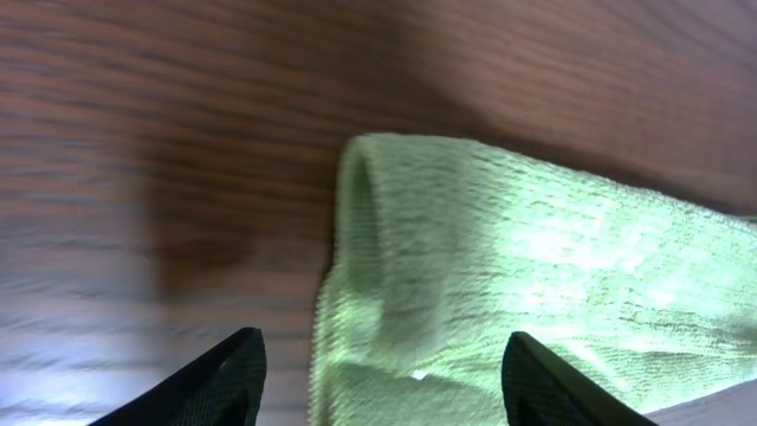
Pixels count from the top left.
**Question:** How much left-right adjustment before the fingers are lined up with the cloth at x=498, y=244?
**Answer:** right: 1.7 in

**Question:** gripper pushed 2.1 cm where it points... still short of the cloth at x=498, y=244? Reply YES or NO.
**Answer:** YES

